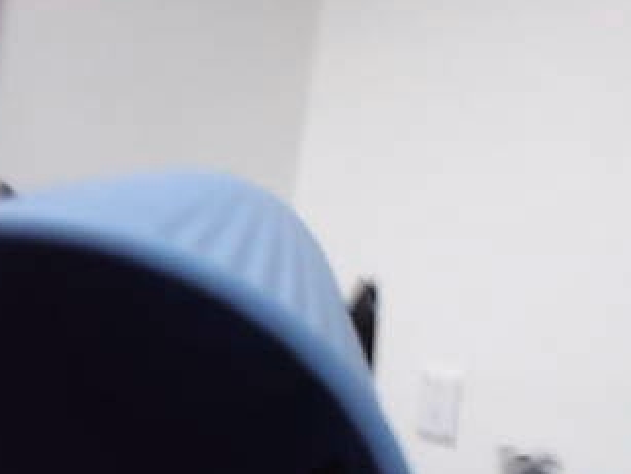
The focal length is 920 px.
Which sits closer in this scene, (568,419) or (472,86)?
(568,419)

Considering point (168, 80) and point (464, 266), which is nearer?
point (464, 266)

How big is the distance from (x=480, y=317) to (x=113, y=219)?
107.4 centimetres

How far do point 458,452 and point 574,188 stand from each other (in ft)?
1.189

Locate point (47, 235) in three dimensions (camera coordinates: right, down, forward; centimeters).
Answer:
(-2.2, 0.0, 8.0)

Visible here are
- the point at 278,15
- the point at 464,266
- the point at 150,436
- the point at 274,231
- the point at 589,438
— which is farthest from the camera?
the point at 278,15

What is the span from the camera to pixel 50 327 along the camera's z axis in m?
0.160

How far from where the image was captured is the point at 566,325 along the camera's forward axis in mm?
1022

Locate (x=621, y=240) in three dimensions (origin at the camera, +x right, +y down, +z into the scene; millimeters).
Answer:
(333, 2, 974)

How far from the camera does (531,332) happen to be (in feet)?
3.479

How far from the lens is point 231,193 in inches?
5.79

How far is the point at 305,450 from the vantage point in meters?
0.144

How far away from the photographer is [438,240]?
1.206 m

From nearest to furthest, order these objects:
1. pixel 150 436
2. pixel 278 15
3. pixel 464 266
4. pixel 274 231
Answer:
1. pixel 274 231
2. pixel 150 436
3. pixel 464 266
4. pixel 278 15

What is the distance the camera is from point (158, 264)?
0.081 metres

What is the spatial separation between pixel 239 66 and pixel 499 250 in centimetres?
49.1

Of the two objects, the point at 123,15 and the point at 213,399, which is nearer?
the point at 213,399

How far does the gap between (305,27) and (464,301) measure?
0.524 metres

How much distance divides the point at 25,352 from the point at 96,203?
0.069m

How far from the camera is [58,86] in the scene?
122.9 cm

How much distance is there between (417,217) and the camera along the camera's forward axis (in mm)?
1239

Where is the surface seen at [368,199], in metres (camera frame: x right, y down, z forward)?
(0.076, -0.055, 1.330)

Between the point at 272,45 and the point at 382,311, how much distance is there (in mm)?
431
